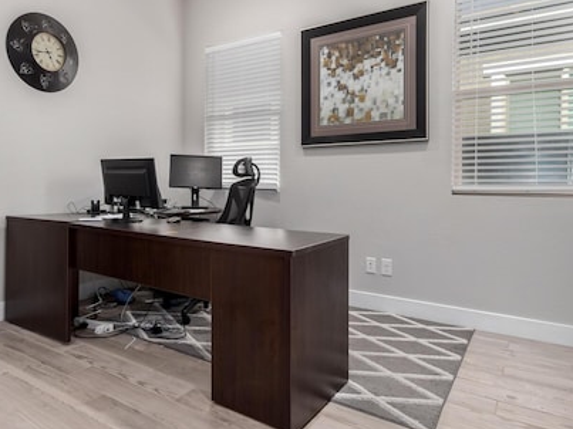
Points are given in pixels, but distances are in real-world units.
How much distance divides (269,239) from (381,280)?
1.71 meters

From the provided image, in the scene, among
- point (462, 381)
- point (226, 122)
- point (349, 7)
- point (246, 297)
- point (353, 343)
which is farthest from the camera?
point (226, 122)

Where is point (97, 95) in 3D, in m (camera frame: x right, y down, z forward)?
(-1.61, -1.01, 3.24)

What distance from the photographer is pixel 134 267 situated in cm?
216

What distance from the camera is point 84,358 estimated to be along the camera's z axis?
2.21 m

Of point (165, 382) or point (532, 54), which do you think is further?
point (532, 54)

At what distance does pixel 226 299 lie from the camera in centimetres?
180

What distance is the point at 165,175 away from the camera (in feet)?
13.3

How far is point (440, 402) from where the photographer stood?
6.73 ft

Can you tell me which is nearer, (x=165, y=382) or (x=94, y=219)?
(x=165, y=382)

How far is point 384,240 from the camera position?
333cm

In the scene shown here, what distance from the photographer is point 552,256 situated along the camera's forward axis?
286 centimetres

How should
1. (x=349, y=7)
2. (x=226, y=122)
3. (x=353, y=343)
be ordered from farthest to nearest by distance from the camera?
(x=226, y=122)
(x=349, y=7)
(x=353, y=343)

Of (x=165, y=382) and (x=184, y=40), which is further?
(x=184, y=40)

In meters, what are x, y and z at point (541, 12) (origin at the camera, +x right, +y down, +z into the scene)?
(1.58, -1.30, 2.79)

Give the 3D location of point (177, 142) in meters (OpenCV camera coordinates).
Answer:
(-1.16, -0.76, 4.17)

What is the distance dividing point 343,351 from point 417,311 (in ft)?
4.25

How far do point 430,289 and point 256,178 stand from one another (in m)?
1.50

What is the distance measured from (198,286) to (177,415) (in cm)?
54

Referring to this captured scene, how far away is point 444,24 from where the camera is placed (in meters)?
3.02

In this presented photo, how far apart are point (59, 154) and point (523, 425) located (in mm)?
3204

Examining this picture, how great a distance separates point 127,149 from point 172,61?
44.8 inches

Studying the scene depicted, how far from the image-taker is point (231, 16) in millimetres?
3854
